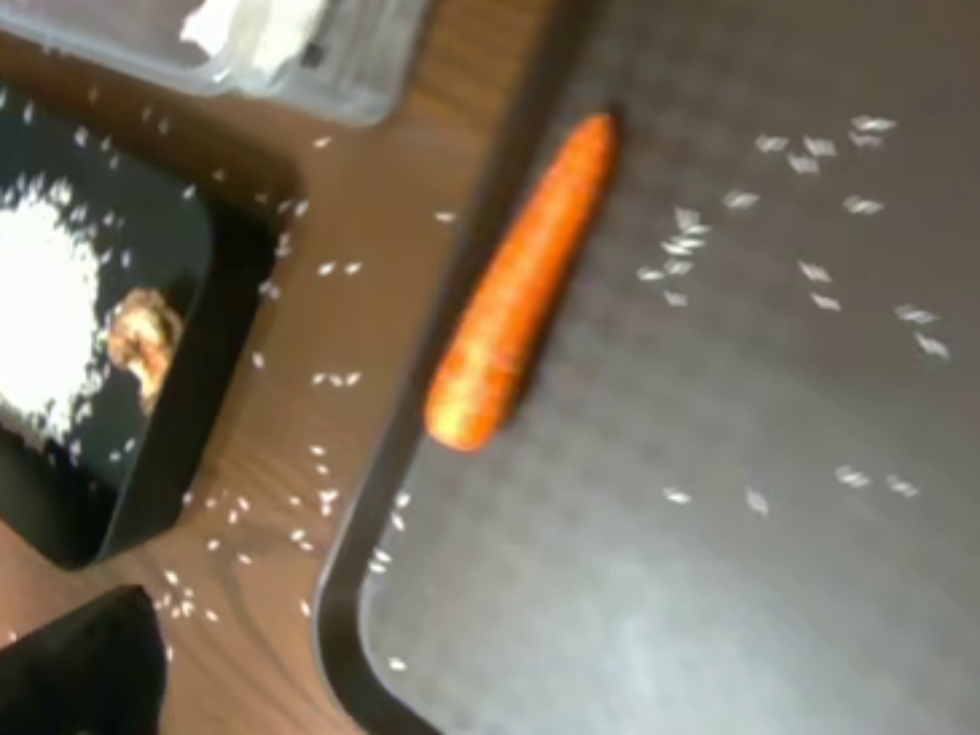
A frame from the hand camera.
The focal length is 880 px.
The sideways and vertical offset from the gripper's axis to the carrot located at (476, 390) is 2 in left and 3 in down.
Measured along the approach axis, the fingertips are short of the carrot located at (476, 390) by 8 in.
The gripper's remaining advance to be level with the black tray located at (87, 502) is 11 in.
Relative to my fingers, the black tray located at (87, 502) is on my left.
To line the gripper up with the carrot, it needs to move 2 in left.
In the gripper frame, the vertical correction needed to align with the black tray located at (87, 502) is 7 in down.
